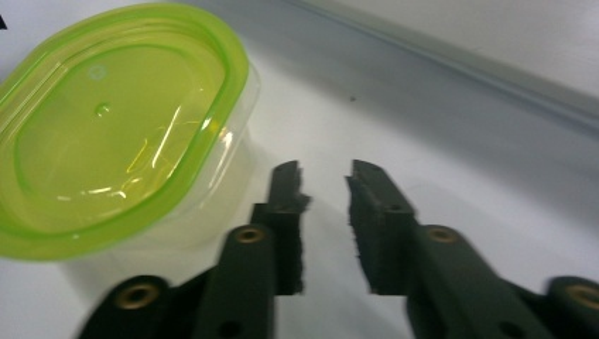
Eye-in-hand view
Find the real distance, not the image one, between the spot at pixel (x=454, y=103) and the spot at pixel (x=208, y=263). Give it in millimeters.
about 138 millimetres
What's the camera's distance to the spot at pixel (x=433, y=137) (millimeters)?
about 145 millimetres
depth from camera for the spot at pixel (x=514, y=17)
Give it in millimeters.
about 147 millimetres
